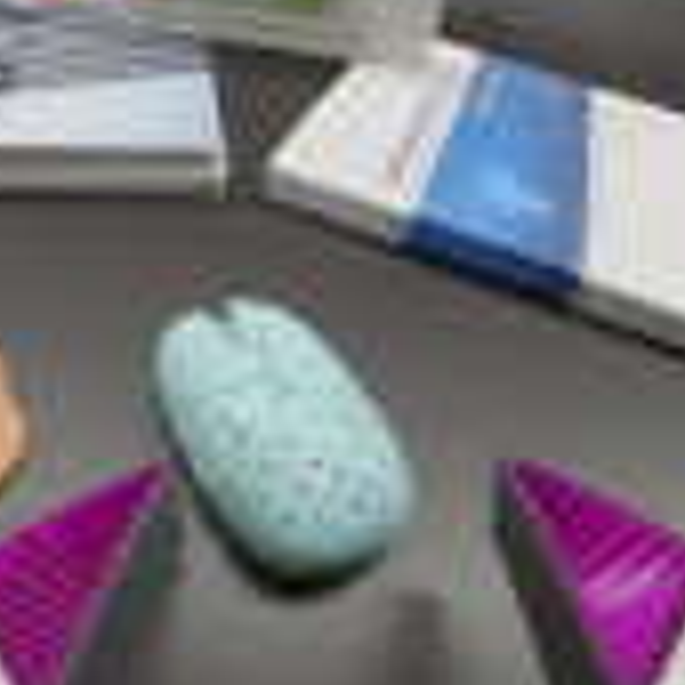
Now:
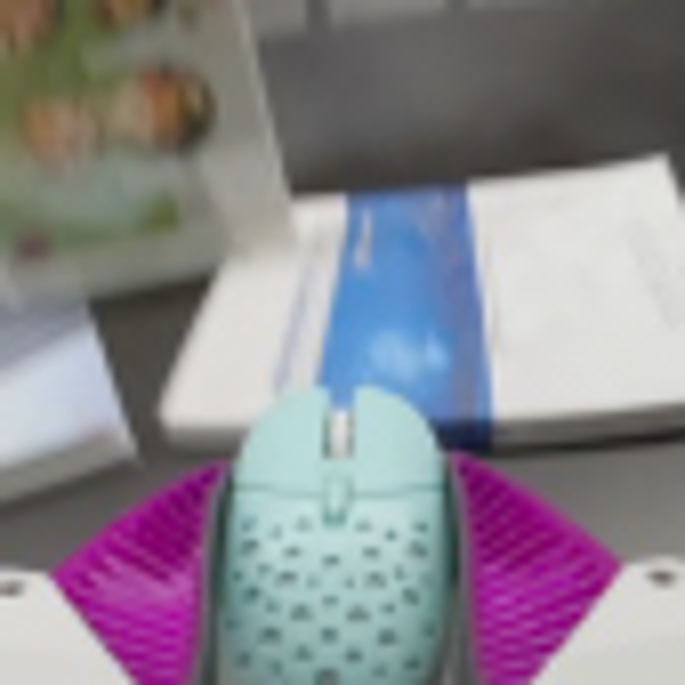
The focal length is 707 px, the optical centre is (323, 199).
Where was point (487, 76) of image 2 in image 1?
[642, 3]
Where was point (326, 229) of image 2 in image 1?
[458, 67]
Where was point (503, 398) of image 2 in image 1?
[596, 264]
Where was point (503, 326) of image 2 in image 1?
[605, 208]
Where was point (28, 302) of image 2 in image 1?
[145, 30]
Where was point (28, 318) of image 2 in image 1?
[143, 41]
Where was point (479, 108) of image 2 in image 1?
[624, 28]
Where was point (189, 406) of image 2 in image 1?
[295, 164]
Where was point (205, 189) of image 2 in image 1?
out of view
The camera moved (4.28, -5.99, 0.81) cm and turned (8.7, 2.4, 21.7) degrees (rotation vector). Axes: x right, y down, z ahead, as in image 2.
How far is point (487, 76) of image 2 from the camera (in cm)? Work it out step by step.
Same point in image 1: (642, 3)
Lens distortion: too large to triangulate
Depth ≈ 51.1 cm
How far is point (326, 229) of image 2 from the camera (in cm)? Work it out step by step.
Same point in image 1: (458, 67)
Lens distortion: small
Corrected for the turn = (458, 67) rotated by (-8.7, -2.4, -21.7) degrees = (389, 140)
Shift in y = 140 - 229 = -89 px
Pixels from centre = 140 - 199 = -59 px
Depth = (focal length · move down - pixels from centre · move ahead) / shift = (707 · (-5.99) - (-59) · 0.81) / (-89) = (-4234.93 - (-47.79)) / (-89) = -4187.14 / (-89) = 47.0 cm
